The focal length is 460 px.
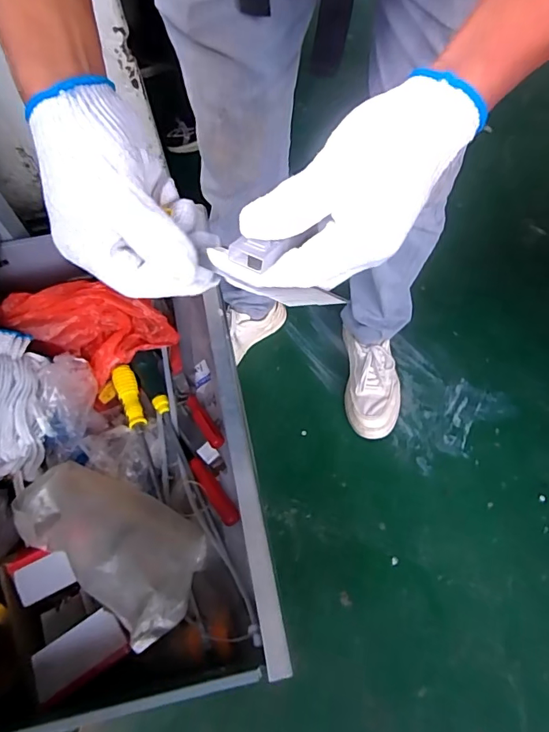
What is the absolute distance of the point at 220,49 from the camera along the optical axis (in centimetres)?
48.9

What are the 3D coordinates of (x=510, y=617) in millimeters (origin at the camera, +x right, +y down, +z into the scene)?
(371, 394, 749)

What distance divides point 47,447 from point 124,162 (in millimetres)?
449

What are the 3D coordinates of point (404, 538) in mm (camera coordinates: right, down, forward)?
(223, 295, 810)

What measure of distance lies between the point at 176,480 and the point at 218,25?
54.7cm

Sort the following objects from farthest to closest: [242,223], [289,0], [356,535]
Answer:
[356,535] → [289,0] → [242,223]

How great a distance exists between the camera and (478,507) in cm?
84.1

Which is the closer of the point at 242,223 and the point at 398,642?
the point at 242,223

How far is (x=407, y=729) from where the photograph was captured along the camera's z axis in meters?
0.694

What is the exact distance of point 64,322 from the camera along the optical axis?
25.75 inches

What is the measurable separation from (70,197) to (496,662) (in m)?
0.848

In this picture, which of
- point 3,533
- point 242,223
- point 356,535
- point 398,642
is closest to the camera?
point 242,223

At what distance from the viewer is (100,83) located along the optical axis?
276mm

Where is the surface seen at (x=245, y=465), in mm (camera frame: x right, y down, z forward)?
(-32, 107, 506)

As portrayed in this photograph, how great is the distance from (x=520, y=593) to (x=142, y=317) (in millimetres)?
742

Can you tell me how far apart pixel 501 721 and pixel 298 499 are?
41.7 centimetres

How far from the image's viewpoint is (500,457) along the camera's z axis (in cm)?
88.0

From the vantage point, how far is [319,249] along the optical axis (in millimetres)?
261

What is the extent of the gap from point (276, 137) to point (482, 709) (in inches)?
34.12

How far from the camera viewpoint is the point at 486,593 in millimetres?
765

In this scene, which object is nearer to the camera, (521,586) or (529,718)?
(529,718)

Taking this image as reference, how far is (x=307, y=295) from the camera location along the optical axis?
27.2 centimetres
